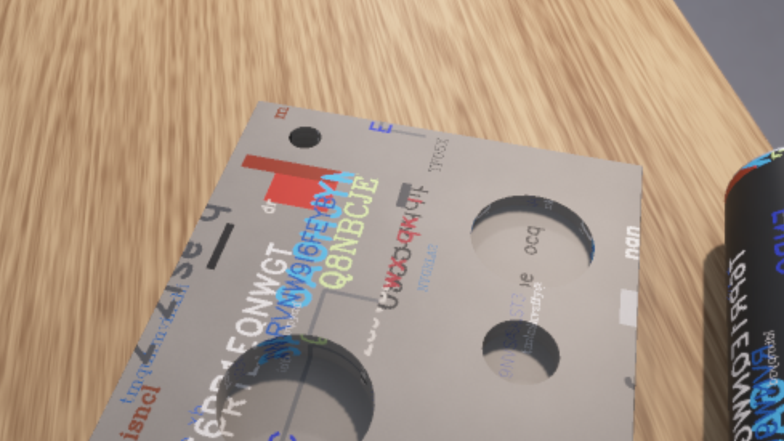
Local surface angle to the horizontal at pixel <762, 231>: 54 deg
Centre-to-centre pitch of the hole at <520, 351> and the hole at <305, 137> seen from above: 13.2 centimeters
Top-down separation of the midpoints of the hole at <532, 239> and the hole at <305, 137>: 10.5 centimeters
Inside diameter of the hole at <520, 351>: 2.6 centimeters
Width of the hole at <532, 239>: 4.7 centimeters
